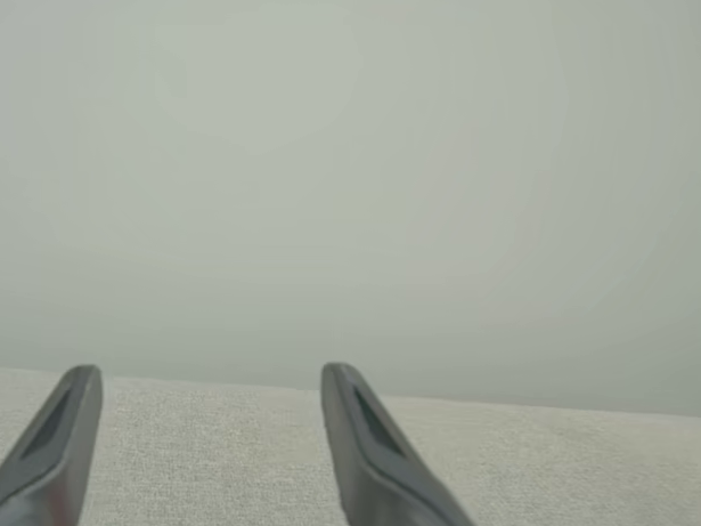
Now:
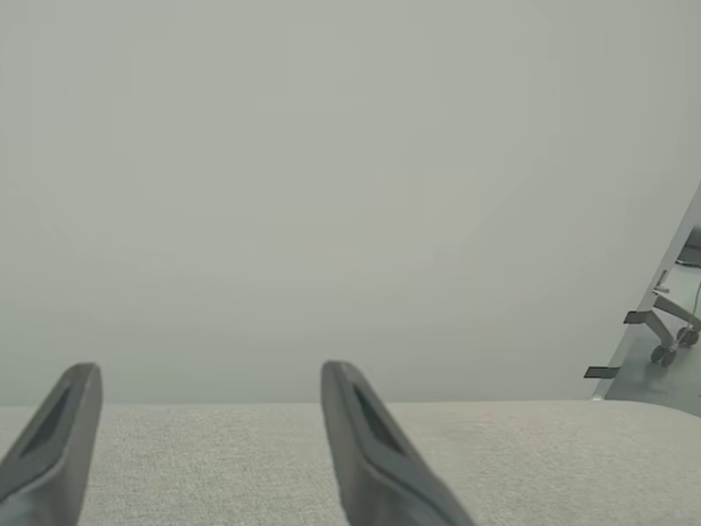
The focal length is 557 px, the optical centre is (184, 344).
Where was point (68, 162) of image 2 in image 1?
[223, 175]
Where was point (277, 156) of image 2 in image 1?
[410, 172]
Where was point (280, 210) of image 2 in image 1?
[410, 221]
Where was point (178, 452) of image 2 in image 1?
[321, 425]
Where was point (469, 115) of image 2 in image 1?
[602, 136]
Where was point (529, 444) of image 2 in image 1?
[646, 449]
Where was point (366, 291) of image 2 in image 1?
[488, 300]
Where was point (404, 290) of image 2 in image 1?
[526, 301]
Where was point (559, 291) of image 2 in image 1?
[689, 310]
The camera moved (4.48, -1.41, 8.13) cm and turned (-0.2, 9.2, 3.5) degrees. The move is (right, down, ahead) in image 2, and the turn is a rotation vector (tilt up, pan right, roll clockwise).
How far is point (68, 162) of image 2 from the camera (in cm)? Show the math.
Same point in image 1: (223, 175)
Lens distortion: small
With the camera's turn undone = (223, 175) rotated by (0.2, -9.2, -3.5) degrees = (123, 173)
Shift in x = 123 - 68 = 55 px
Pixels from centre = 123 - 184 = -61 px
Depth = (focal length · move right - pixels from centre · move ahead) / shift = (557 · 4.48 - (-61) · 8.13) / 55 = (2495.36 - (-495.93)) / 55 = 2991.29 / 55 = 54.4 cm
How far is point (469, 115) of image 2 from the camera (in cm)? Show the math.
Same point in image 1: (602, 136)
Lens distortion: too large to triangulate
Depth by eye ≈ 60.3 cm
